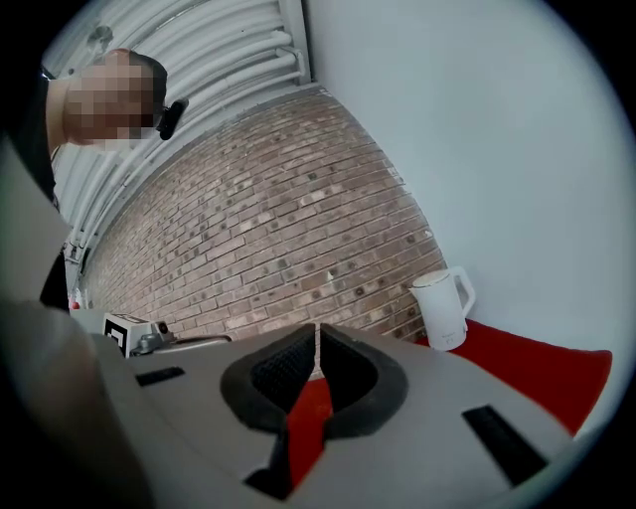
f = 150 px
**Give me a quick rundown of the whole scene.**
A wide fisheye view looks past a gripper with dark jaws toward a brick wall, with a plain pale surface on the right. A white jug with a handle stands by a red surface on the right. A person with a pixelated face is at the upper left, near a white ribbed or piped structure.

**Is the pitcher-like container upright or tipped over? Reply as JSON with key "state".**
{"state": "upright"}

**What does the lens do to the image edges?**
Fisheye distortion with dark, vignetted corners

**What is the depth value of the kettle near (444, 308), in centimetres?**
38.5 cm

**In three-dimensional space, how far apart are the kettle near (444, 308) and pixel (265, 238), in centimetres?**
74.8 cm

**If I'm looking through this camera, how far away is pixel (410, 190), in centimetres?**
64.7 cm

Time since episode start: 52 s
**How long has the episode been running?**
The episode has been running for 52 s.

